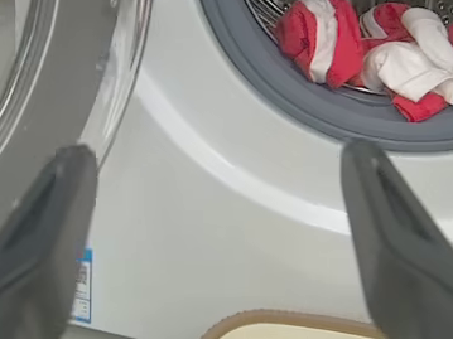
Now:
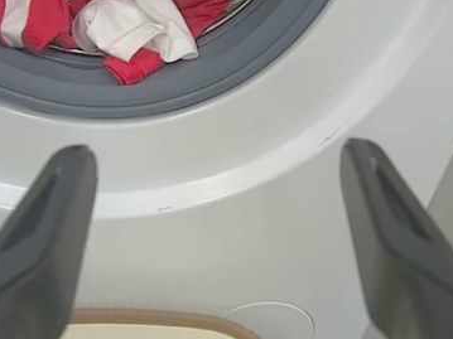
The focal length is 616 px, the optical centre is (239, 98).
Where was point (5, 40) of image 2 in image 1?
[311, 77]
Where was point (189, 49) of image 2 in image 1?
out of view
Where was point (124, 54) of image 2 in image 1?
[413, 95]
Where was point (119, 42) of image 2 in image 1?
[408, 84]
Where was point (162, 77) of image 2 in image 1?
[445, 118]
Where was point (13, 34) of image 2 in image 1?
[319, 72]
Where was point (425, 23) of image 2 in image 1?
out of view
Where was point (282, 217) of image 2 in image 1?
out of view
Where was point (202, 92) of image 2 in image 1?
out of view
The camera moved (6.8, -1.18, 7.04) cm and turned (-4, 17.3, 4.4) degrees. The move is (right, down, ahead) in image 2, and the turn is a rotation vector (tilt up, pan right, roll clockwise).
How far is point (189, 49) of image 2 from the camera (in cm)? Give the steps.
Match in image 1: out of view, so can't triangulate
Estimated depth ≈ 44.0 cm
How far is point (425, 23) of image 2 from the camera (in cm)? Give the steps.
Match in image 1: out of view, so can't triangulate
Estimated depth ≈ 40.7 cm
